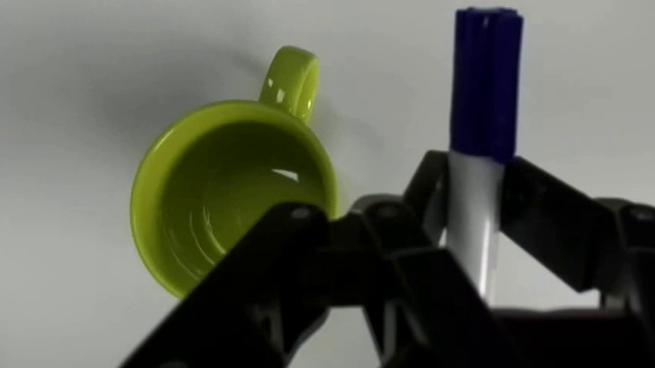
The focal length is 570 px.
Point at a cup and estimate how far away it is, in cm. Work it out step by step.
Position in the image: (147, 202)
Edge pixels: (130, 227), (311, 130)
Size in the image = √((311 − 130)² + (227 − 130)²) = 205 px
Physical size ≈ 8.2 cm
Depth = focal length × physical size / size in the image = 570 × 8.2 / 205 = 22.8 cm
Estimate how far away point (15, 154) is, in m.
0.327
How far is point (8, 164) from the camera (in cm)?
32.6
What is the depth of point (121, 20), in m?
0.340
